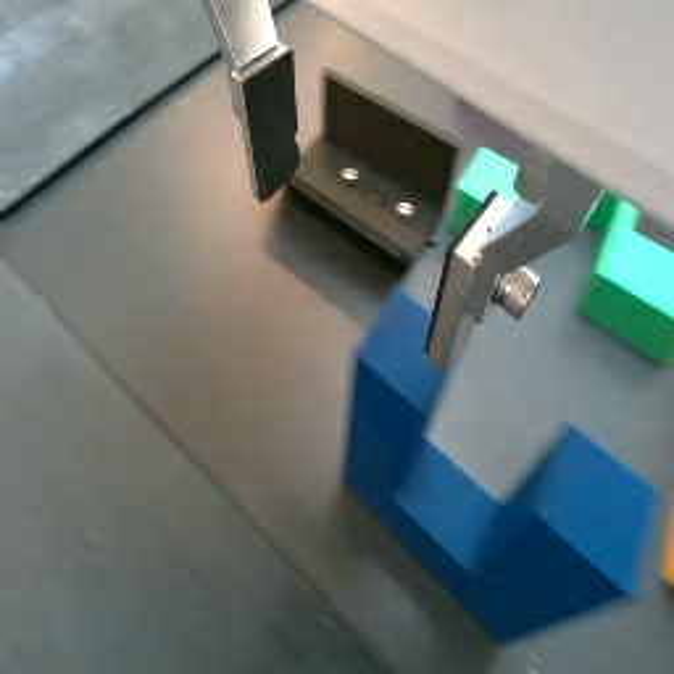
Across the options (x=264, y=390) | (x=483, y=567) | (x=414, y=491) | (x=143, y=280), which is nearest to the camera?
(x=483, y=567)

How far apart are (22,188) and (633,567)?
40.7 centimetres

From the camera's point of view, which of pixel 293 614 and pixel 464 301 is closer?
pixel 464 301

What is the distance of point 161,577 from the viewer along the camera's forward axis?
0.163 m

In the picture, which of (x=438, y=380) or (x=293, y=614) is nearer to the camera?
(x=438, y=380)

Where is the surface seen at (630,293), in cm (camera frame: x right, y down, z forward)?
(19.1, -2.1, 25.8)

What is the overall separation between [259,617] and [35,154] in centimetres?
32.2

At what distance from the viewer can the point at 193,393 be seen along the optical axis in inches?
9.97

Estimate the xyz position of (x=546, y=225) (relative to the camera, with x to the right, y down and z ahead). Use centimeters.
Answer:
(4.8, -1.9, 9.1)

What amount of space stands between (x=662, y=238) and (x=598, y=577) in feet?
0.959

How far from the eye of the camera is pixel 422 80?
1.343 feet

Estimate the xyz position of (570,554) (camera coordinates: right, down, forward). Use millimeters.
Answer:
(73, 50, 124)

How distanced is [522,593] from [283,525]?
0.118m

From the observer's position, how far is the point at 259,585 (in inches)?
7.26

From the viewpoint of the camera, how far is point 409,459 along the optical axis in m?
0.174

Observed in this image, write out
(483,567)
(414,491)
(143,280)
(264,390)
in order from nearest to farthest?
(483,567) → (414,491) → (264,390) → (143,280)

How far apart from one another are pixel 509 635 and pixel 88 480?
0.197 m

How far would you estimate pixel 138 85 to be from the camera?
0.370m

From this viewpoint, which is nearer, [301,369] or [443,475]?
[443,475]

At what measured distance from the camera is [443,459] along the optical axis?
20.1 cm

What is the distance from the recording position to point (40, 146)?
325 mm

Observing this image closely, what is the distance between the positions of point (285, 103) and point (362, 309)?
0.158 meters

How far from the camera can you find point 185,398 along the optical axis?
0.252 m
